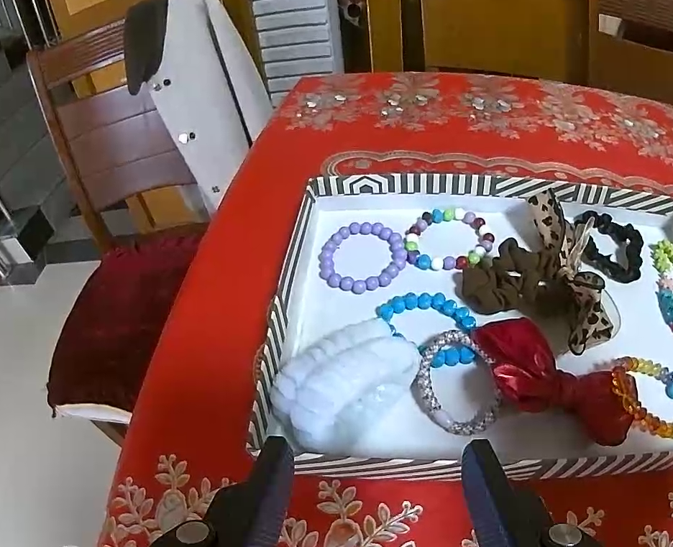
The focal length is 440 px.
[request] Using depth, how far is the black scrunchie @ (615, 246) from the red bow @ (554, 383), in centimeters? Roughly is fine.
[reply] 17 cm
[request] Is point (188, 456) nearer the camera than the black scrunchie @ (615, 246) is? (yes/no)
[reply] Yes
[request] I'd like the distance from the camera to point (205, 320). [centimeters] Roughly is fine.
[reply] 31 cm
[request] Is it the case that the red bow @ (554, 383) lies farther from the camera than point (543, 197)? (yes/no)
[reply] No
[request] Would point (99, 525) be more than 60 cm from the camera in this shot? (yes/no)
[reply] Yes
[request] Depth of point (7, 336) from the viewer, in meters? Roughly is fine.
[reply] 1.44 m
